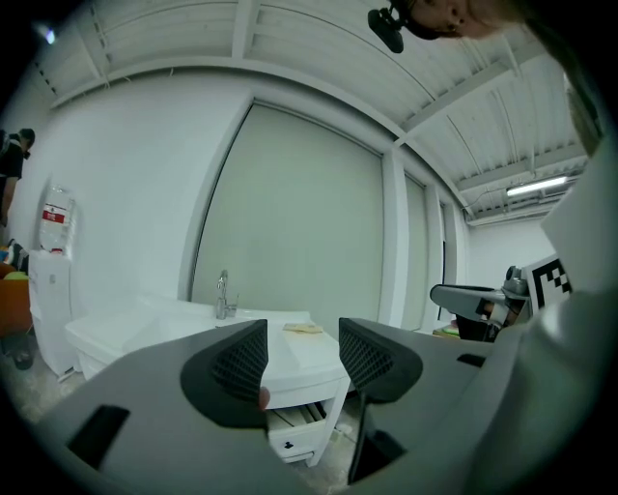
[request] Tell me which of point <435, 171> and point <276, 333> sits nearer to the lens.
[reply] Point <276, 333> is nearer the lens.
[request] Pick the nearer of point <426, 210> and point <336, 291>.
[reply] Pretty sure it's point <336, 291>.
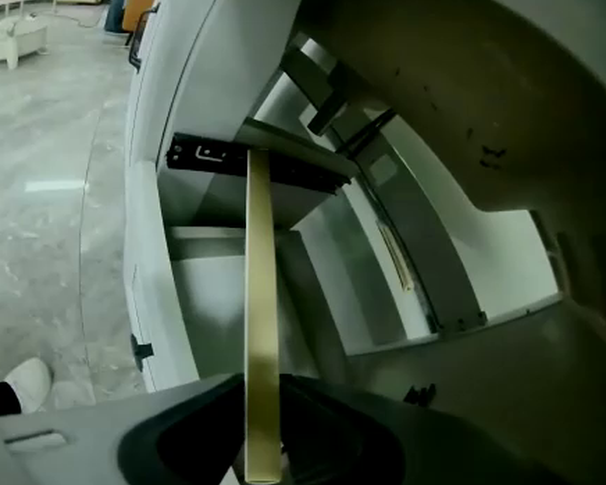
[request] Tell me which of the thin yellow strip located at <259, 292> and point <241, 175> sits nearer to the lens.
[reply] The thin yellow strip located at <259, 292> is nearer the lens.
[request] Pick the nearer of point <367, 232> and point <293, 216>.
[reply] Pretty sure it's point <293, 216>.
